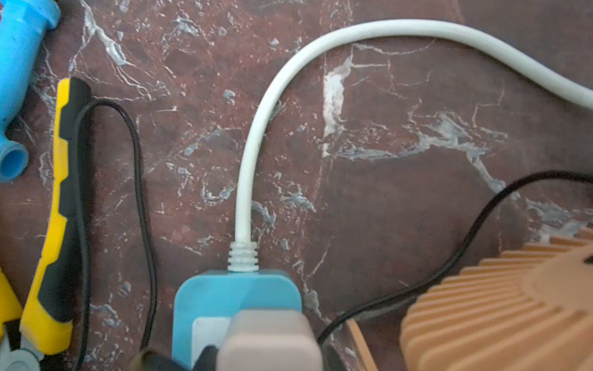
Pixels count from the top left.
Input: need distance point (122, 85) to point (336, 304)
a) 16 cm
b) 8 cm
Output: a) 16 cm
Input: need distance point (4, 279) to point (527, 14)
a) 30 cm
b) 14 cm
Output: a) 30 cm
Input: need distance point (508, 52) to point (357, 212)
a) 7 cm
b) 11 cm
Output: b) 11 cm
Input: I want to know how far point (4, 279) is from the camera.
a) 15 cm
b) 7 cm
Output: a) 15 cm
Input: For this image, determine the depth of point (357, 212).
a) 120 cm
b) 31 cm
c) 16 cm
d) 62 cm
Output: c) 16 cm
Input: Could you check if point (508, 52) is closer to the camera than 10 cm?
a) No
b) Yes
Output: a) No
